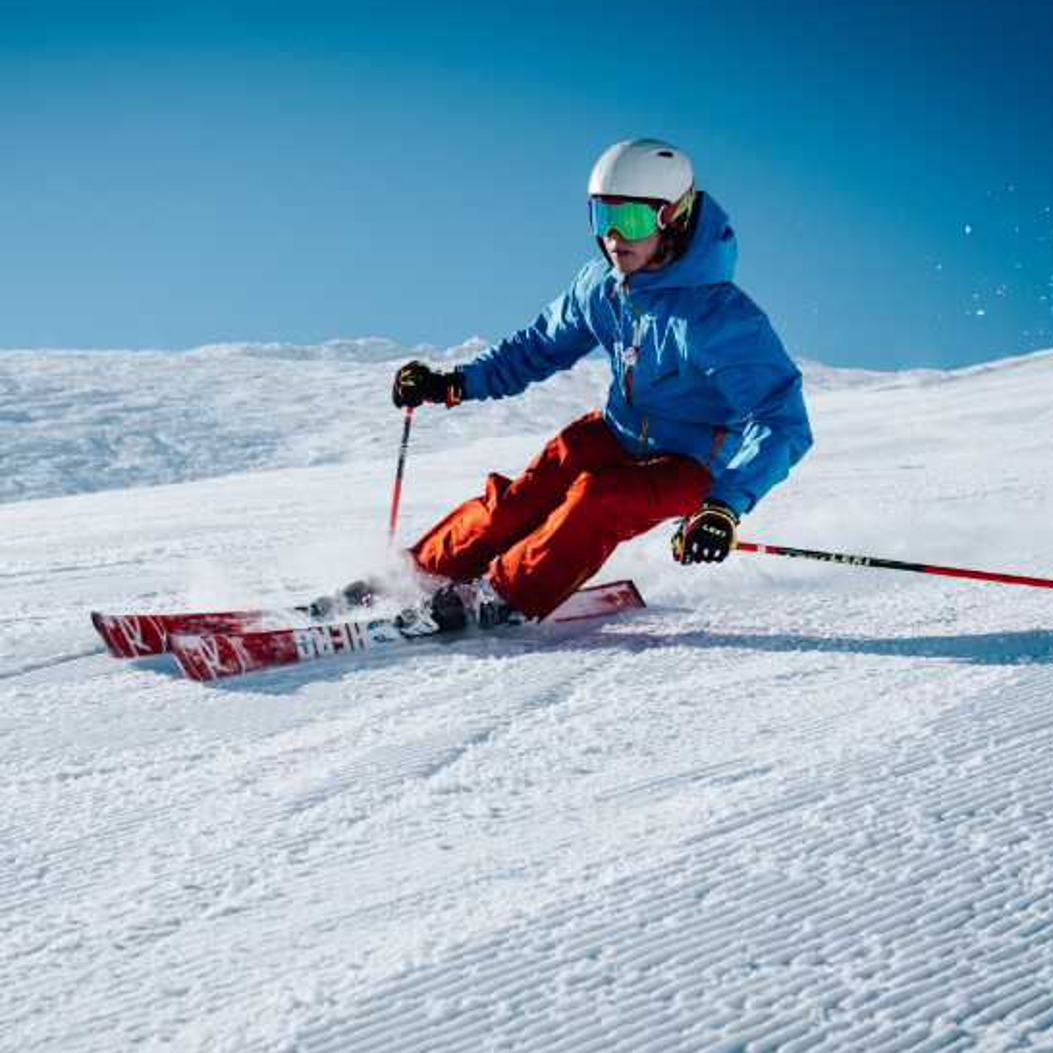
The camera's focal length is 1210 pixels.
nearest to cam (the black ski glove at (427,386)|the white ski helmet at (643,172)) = the white ski helmet
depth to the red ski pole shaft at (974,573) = 261.2 cm
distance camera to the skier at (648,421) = 283.9 cm
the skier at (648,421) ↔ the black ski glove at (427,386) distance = 63.3 cm
